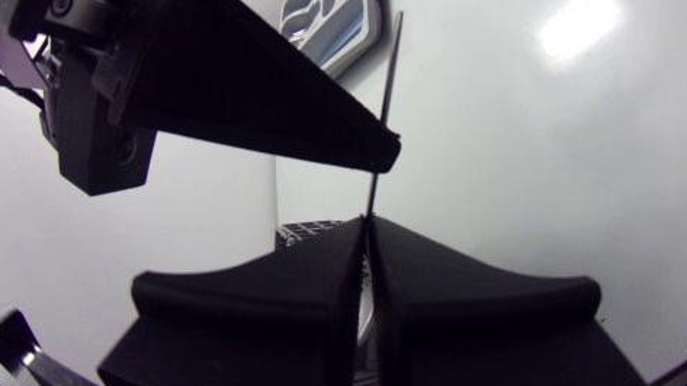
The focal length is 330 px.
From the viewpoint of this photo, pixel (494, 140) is 23 cm away.
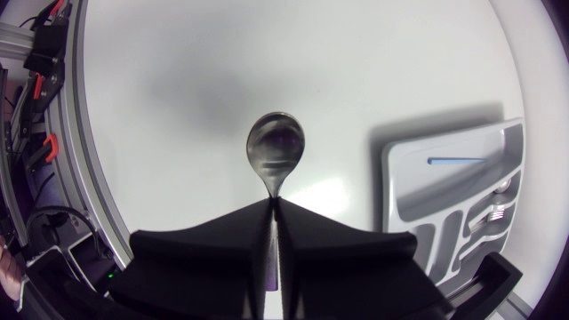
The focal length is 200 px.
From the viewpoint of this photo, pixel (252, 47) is 18 cm away.
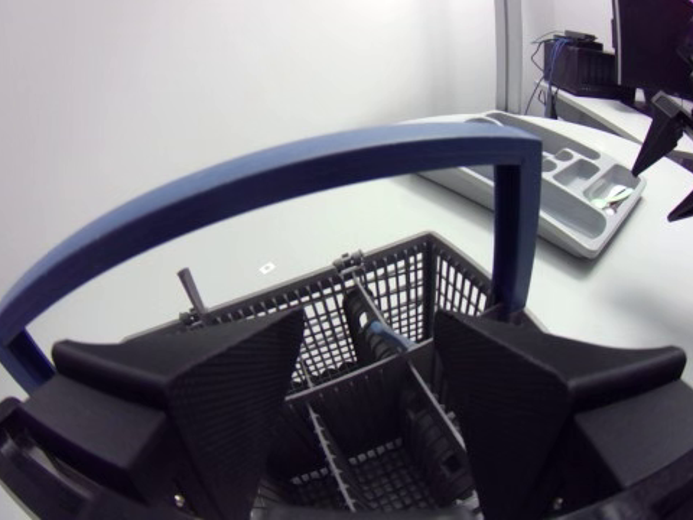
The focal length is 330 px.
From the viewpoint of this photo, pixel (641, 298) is 25 cm away.
